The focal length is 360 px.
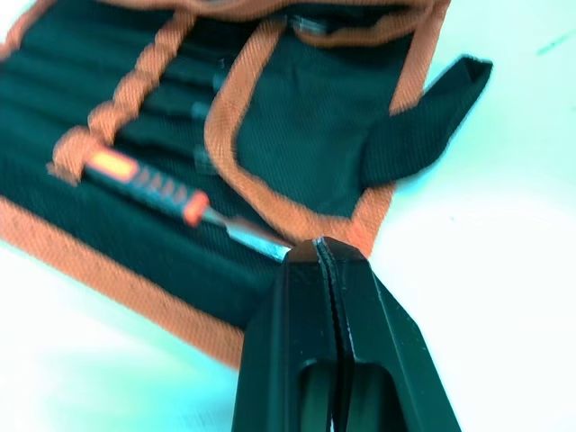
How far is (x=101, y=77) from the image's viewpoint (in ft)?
0.439

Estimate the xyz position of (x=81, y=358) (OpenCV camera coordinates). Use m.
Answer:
(-0.059, 0.041, 0.100)

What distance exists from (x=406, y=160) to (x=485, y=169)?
0.028m

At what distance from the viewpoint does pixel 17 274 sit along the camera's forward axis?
11.0 cm

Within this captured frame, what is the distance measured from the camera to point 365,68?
0.437 feet

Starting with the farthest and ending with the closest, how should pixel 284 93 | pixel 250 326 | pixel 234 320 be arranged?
pixel 284 93
pixel 234 320
pixel 250 326

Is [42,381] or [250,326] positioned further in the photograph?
[42,381]

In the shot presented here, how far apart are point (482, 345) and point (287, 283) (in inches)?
2.46

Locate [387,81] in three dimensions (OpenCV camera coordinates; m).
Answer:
(0.037, -0.049, 0.130)

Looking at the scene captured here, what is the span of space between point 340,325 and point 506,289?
2.62 inches

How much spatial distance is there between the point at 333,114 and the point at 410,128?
27 millimetres

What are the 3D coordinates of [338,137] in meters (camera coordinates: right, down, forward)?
(0.018, -0.027, 0.121)

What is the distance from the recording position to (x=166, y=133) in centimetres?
12.2

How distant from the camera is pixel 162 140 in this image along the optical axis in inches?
4.76

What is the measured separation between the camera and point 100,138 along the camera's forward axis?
0.399 ft

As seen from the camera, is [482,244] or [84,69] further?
[84,69]

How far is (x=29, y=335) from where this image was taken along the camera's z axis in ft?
0.335

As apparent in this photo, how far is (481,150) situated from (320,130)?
0.054 metres

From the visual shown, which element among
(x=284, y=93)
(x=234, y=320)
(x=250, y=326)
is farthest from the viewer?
(x=284, y=93)

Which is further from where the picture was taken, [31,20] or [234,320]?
[31,20]

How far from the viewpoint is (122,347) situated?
0.329ft

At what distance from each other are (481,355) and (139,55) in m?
0.154

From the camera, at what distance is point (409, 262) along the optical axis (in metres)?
0.106
